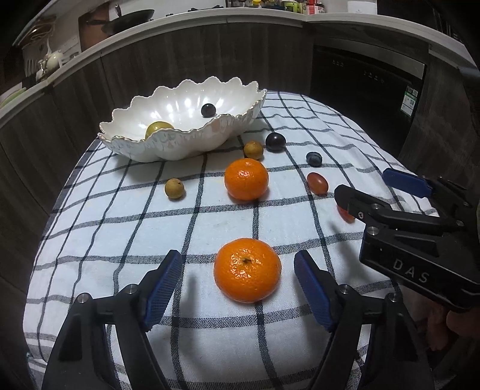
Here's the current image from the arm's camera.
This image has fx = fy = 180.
Does the dark cherry at x=275, y=142 surpass 1 cm in width? yes
How wide is the tangerine at x=247, y=268, for grasping purposes (cm)? 4.4 cm
How far from the camera would you say the scalloped bowl is (cm)? 18.5 cm
